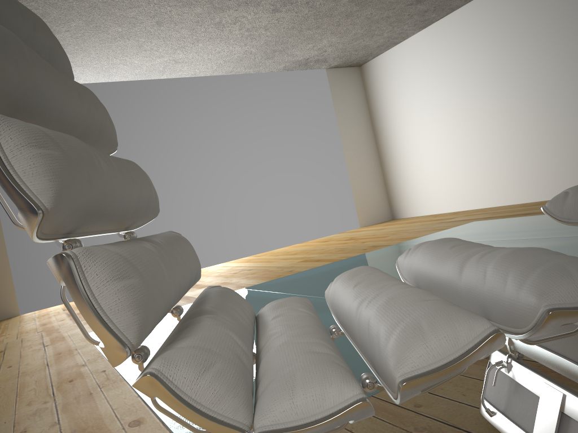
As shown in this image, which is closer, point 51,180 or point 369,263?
point 51,180

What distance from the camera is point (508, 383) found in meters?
0.94

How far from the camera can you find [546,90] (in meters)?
5.30

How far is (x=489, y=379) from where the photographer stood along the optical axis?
1022mm

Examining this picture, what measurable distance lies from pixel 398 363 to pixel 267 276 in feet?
11.9

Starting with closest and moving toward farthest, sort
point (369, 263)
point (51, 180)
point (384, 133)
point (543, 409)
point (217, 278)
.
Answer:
point (51, 180)
point (543, 409)
point (369, 263)
point (217, 278)
point (384, 133)

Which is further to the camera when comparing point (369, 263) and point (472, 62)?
point (472, 62)

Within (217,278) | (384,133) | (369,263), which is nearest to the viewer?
(369,263)

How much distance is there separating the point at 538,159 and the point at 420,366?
5690mm

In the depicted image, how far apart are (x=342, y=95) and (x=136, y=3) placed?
4.03m

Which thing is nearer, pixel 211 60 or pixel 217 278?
pixel 217 278

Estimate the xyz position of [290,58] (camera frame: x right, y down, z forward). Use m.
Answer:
(0.02, -1.90, 6.62)

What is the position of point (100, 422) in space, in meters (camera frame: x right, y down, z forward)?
(-0.57, 0.67, 1.51)

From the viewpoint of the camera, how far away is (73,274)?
48cm

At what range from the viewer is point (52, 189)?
19.8 inches

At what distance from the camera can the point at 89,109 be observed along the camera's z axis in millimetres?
838

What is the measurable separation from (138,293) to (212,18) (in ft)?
15.4

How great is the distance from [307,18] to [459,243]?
491cm

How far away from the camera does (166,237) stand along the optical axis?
845mm

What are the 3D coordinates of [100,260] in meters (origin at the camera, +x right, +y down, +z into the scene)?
(-0.19, 0.06, 0.51)

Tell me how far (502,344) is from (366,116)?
24.5 ft

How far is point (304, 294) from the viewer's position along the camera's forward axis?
294 cm

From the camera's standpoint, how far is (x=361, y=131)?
25.3ft
